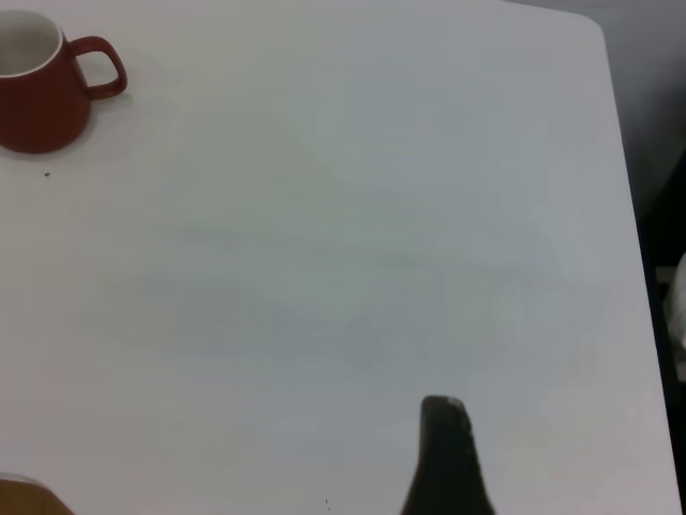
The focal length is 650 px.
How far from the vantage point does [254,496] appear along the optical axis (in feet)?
1.41

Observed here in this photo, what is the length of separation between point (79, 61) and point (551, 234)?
44.6cm

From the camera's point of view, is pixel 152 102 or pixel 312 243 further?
pixel 152 102

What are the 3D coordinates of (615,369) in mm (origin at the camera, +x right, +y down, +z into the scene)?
(212, 81, 500)

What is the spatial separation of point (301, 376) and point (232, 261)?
0.11 metres

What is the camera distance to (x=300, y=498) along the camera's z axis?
0.43m

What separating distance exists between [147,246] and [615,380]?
37.4 cm

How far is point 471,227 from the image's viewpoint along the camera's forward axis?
553 mm

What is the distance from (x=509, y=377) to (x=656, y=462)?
115mm

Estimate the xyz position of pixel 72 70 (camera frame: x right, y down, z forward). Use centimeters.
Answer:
(-20.8, -15.1, 51.7)

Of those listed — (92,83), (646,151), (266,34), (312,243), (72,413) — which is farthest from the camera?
(646,151)

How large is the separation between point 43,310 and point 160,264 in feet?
0.29

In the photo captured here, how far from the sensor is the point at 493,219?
55.9 centimetres

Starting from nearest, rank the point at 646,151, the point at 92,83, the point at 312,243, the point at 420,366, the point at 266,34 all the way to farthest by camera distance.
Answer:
the point at 420,366
the point at 312,243
the point at 92,83
the point at 266,34
the point at 646,151

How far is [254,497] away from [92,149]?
1.045 ft

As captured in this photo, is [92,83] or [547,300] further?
[92,83]

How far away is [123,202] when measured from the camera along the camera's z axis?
1.748ft

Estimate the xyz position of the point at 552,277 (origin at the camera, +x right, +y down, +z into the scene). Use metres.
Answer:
(0.176, 0.012, 0.536)

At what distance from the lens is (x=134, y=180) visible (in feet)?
1.78

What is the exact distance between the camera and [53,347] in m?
0.47

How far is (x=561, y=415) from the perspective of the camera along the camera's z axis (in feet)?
1.57

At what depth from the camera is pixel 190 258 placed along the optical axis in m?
0.51
